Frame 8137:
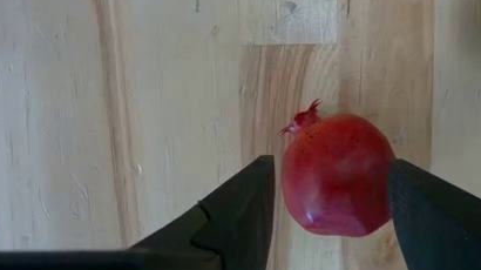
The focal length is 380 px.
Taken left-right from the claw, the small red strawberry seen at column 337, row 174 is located 0.3 centimeters to the right.
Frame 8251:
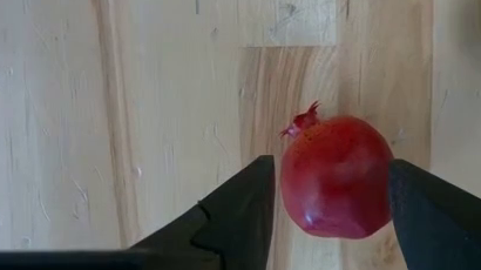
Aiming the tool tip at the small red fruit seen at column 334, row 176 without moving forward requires 0.3 centimeters to the right and 1.2 centimeters down.
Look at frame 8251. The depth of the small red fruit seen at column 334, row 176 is 13.1 centimeters.
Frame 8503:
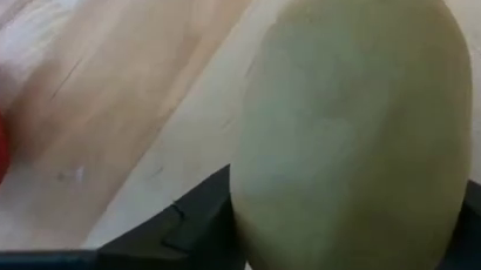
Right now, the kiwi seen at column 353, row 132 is 4.7 centimeters from the gripper tips.
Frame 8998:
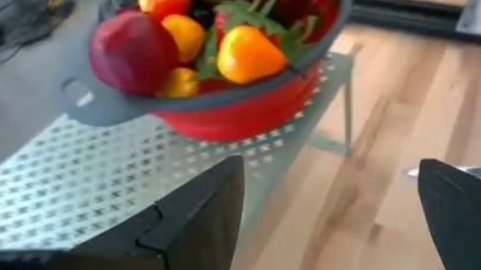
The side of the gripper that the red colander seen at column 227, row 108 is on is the left.
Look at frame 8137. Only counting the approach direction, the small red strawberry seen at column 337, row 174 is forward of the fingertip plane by 1.7 centimeters.
